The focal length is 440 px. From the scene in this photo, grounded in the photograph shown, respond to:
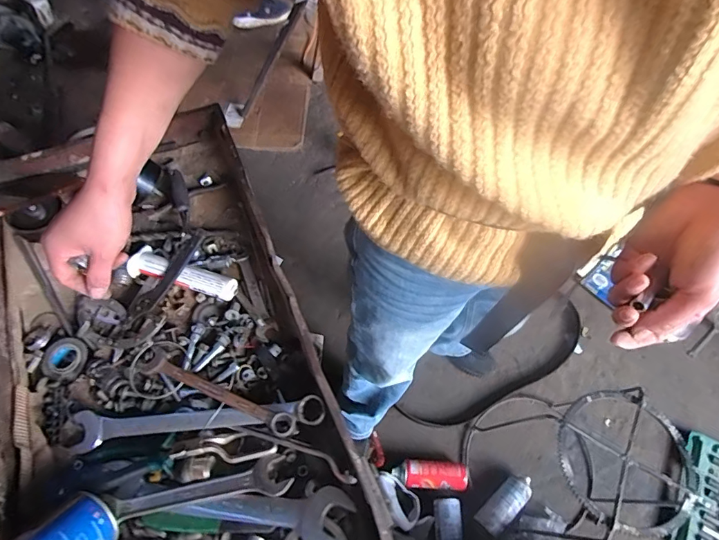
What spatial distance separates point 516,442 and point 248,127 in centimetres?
140.0

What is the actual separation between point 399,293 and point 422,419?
79.0 cm

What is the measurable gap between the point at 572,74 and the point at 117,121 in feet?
1.181

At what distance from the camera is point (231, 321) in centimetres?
58.3

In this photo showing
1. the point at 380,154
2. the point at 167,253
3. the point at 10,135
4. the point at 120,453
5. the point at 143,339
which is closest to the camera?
the point at 380,154

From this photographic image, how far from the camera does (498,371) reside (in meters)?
1.273

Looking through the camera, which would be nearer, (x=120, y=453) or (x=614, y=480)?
(x=120, y=453)

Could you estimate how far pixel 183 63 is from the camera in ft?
1.249

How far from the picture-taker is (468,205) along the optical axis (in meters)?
0.348

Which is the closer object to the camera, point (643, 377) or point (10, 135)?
point (643, 377)

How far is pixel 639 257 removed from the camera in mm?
351

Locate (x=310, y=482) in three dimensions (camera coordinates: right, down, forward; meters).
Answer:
(-0.056, 0.241, 0.497)

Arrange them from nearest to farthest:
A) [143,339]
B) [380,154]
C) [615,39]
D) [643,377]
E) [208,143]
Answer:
[615,39], [380,154], [143,339], [208,143], [643,377]

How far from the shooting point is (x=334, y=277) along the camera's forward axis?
4.592ft

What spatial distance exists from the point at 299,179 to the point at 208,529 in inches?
49.52

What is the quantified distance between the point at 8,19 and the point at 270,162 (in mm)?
1323

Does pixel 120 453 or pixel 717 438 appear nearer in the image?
pixel 120 453

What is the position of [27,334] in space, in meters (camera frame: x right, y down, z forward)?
(-0.418, 0.080, 0.550)

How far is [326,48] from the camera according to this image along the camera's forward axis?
34.2cm

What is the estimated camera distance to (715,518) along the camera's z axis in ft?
3.689

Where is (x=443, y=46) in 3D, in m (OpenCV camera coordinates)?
(0.039, -0.103, 0.203)

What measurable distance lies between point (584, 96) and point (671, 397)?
4.663 feet

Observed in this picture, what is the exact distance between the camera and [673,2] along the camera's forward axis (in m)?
0.162
